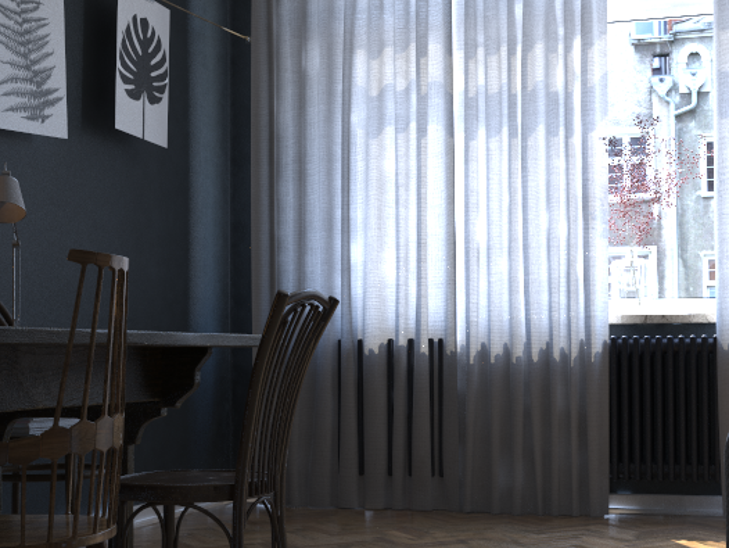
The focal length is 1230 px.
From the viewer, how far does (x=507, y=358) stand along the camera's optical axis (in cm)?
517

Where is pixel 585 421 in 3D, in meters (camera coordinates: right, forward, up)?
(0.92, 5.06, -0.61)

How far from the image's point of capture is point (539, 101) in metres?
5.19

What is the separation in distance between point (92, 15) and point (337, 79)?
1.20 meters

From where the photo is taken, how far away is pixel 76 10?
465 centimetres

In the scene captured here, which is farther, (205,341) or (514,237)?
(514,237)

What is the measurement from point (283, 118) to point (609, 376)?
186 centimetres

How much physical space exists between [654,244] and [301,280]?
61.9 inches

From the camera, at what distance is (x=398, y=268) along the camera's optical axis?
5.34m

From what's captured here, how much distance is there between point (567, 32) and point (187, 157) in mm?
1721

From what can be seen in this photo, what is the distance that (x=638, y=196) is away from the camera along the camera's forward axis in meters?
5.41

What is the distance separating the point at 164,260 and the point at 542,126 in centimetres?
169

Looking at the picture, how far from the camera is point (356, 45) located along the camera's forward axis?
217 inches

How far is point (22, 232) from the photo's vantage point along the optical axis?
14.0ft

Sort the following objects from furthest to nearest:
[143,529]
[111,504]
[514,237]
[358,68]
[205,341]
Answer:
[358,68]
[514,237]
[143,529]
[205,341]
[111,504]

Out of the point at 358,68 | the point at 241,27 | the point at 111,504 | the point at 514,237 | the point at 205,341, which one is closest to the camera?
the point at 111,504

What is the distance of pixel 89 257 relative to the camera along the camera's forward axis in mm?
2075

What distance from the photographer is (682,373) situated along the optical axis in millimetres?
4938

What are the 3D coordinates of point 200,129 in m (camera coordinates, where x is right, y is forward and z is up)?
(-0.73, 5.57, 0.64)

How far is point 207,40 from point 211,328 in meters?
1.30

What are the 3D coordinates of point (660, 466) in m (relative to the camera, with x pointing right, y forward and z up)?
(1.21, 4.94, -0.79)

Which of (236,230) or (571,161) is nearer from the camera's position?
(571,161)
